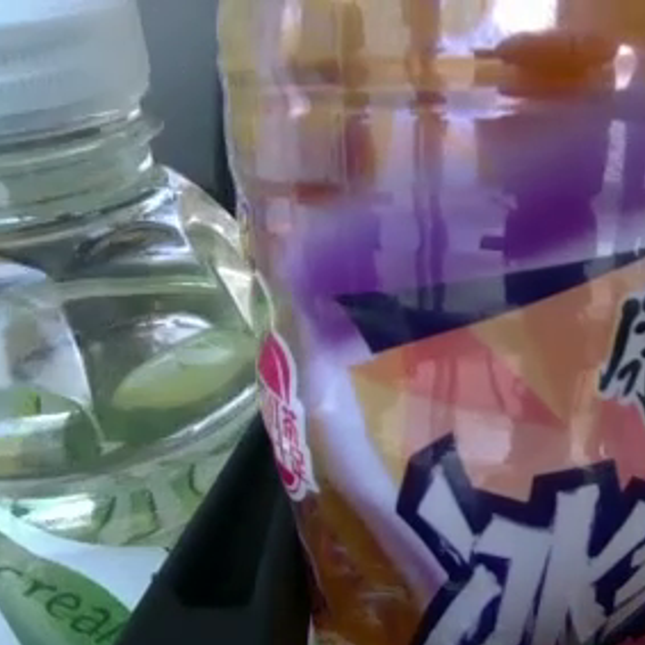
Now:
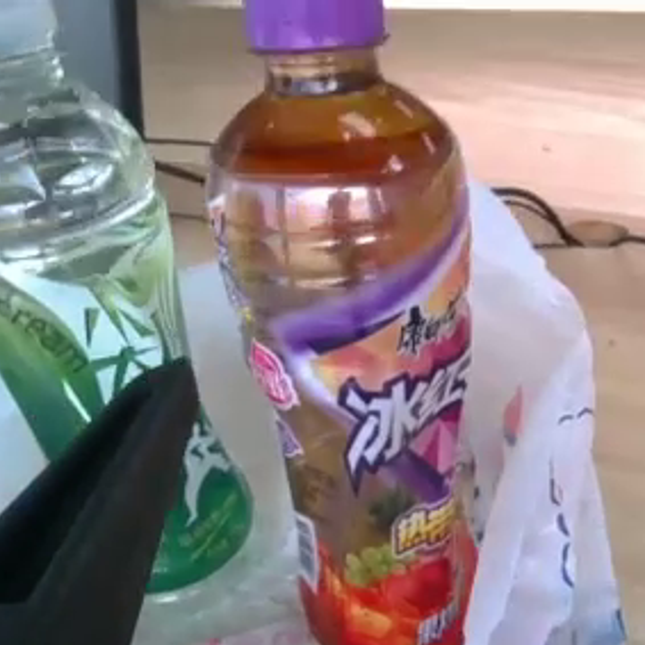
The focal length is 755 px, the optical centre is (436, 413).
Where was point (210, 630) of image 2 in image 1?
out of view
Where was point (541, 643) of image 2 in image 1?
out of view
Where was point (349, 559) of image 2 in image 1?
out of view
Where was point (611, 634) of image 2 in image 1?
out of view
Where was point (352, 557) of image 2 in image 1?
out of view
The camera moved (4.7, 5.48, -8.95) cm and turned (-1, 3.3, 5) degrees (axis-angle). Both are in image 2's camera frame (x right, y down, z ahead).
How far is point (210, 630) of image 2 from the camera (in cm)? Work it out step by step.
Same point in image 1: out of view, so can't triangulate
Depth by eye ≈ 27.2 cm
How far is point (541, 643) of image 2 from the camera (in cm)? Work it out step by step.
Same point in image 1: out of view, so can't triangulate
Depth by eye ≈ 21.9 cm
